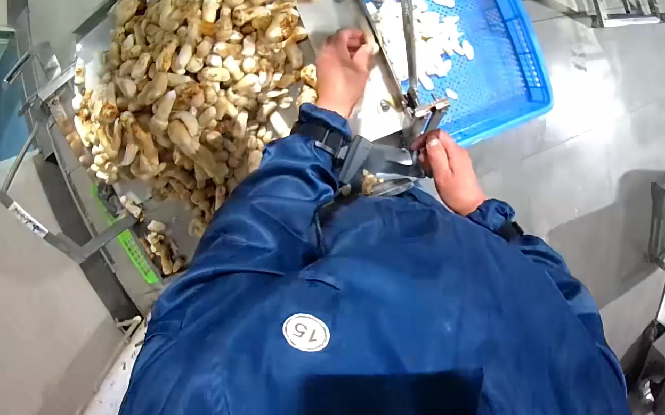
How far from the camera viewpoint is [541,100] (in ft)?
2.209

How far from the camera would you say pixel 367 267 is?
259mm

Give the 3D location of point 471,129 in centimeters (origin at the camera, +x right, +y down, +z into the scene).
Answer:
(34.5, -19.3, 75.2)

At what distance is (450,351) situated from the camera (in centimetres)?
19.5

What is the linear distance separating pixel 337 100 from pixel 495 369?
1.173ft

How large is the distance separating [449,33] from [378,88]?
35.7 cm

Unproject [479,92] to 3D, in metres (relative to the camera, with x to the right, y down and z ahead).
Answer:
(0.366, -0.288, 0.727)

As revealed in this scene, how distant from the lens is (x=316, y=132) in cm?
39.6

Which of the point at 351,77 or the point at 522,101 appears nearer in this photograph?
the point at 351,77

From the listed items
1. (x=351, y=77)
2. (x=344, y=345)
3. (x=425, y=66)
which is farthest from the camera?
(x=425, y=66)

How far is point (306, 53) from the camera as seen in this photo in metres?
0.507

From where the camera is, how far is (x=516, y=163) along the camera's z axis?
129.4cm

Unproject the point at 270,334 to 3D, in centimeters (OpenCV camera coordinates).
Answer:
(-4.1, 8.3, 20.0)

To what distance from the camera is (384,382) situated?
0.583ft

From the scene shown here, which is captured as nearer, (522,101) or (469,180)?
(469,180)

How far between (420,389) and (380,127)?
428 mm

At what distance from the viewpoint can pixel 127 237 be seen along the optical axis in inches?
30.80

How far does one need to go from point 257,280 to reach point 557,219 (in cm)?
160.0

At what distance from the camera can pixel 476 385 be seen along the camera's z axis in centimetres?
17.3

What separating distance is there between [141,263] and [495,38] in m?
1.122

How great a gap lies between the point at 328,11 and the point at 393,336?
47.4 cm

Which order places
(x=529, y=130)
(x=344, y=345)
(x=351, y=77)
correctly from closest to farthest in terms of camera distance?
(x=344, y=345) → (x=351, y=77) → (x=529, y=130)
